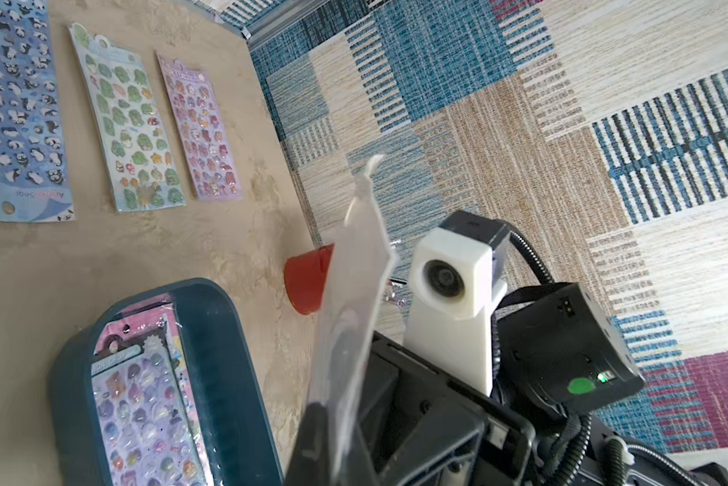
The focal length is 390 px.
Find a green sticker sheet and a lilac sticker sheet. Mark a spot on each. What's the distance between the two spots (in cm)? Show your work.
Green sticker sheet: at (140, 161), depth ≈ 43.7 cm
Lilac sticker sheet: at (0, 171), depth ≈ 31.1 cm
Offset in the image plane ≈ 5.3 cm
Depth offset = 43.7 − 31.1 = 12.6 cm
Distance = √(offset in the image plane² + depth offset²) = √(5.3² + 12.6²) = 13.7 cm
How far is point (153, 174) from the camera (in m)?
0.446
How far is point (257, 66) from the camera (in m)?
0.832
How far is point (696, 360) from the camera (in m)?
0.582
